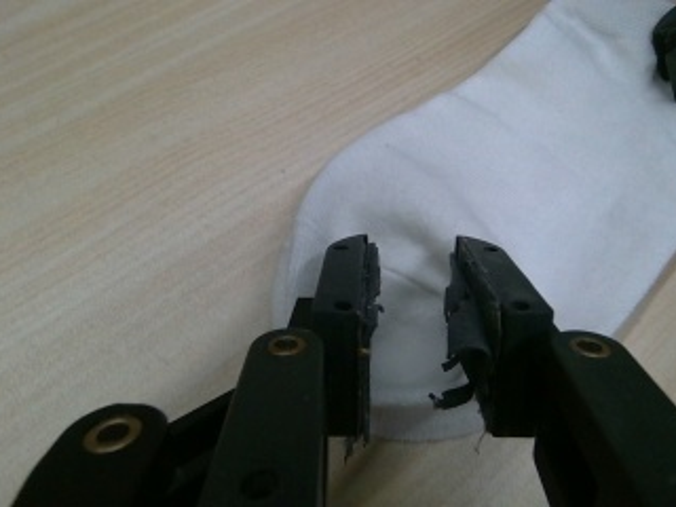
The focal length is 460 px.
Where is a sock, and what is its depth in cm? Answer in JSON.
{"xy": [552, 163], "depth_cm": 14.6}
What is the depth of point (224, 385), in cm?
10.4
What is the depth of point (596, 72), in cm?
16.5
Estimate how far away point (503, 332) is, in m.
0.071
